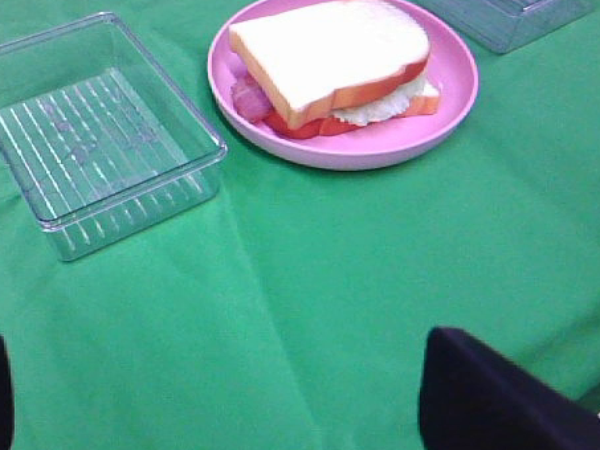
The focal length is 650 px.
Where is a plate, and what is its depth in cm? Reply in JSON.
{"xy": [388, 142], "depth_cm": 49.8}
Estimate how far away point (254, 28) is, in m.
0.516
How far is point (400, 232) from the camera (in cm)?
45.0
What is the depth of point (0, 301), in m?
0.417
